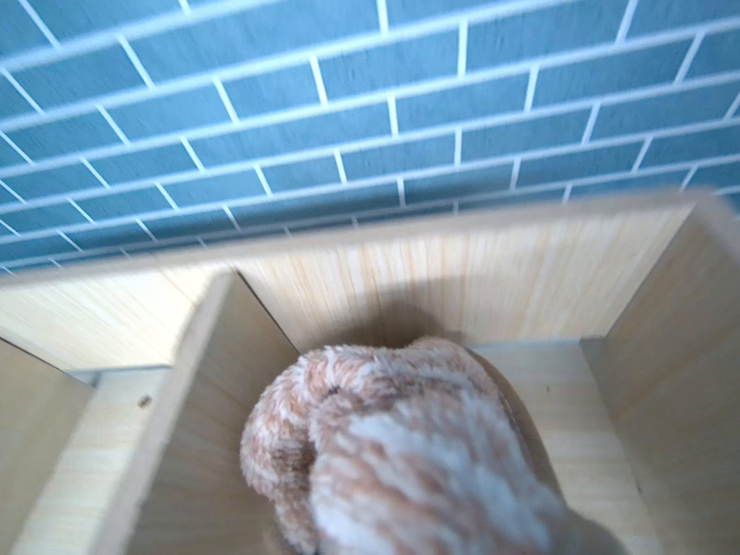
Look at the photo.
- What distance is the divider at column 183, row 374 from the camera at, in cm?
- 10.9 cm
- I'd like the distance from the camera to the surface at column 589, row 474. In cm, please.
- 16.7 cm
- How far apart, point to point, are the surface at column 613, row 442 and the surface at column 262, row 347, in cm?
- 19.7 cm
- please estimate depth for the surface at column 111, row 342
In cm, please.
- 19.5 cm
